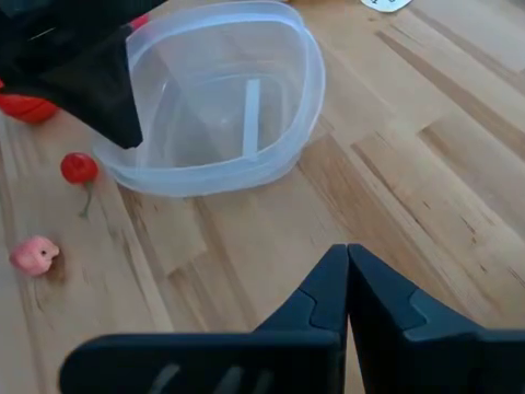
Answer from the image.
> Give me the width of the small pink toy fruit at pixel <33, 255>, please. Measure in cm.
2.5 centimetres
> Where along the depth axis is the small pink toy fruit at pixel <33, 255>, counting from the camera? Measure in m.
0.260 metres
